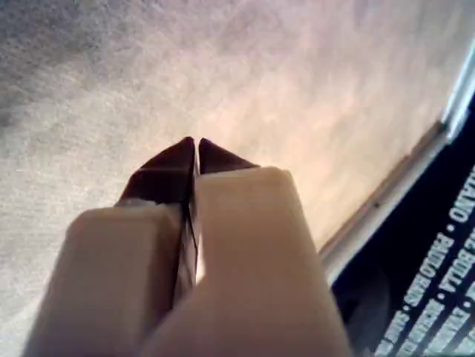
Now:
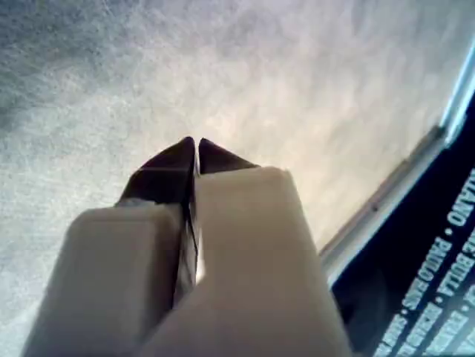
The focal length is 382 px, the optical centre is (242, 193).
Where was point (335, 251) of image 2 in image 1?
[336, 248]
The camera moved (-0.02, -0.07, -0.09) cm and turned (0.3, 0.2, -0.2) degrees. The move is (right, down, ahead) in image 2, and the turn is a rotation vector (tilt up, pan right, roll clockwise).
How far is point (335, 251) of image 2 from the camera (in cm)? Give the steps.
Same point in image 1: (336, 248)
Lens distortion: small
Without the rotation = (336, 248) rotated by (-0.3, -0.2, 0.2) degrees = (334, 250)
Disparity in x = 334 - 335 = -1 px, too small to triangulate
Depth ~ 33.5 cm
